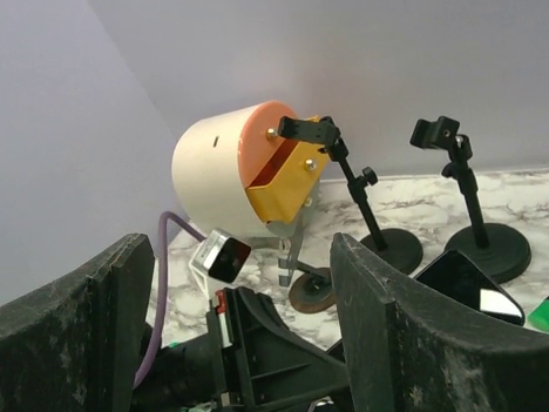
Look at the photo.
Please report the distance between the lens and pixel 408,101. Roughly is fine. Estimated at 32 in.
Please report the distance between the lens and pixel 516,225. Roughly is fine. Estimated at 27 in.
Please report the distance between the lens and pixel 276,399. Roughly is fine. Estimated at 14 in.
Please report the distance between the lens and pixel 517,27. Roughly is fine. Estimated at 26 in.
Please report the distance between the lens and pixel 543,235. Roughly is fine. Estimated at 26 in.
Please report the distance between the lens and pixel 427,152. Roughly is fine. Estimated at 34 in.
